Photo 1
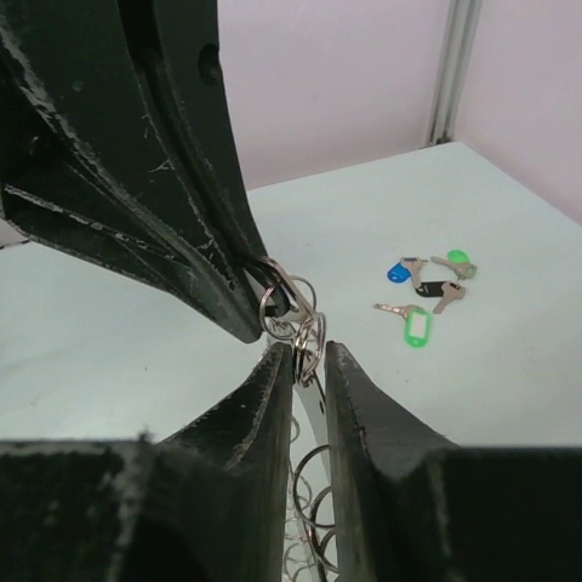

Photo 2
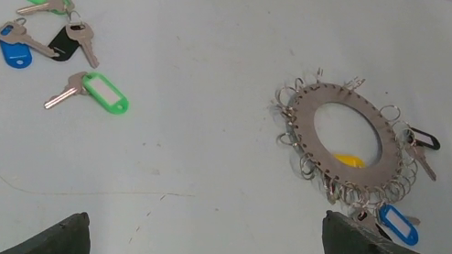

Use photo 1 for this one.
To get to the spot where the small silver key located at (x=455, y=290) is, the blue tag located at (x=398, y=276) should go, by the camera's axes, 0.059 m right, 0.016 m down and 0.016 m back.
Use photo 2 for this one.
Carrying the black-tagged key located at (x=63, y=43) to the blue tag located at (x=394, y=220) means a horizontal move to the right in the frame.
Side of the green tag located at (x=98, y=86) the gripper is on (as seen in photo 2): right
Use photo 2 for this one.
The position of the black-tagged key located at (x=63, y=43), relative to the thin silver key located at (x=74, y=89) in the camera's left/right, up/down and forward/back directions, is 0.017 m left, 0.047 m up and 0.019 m forward.
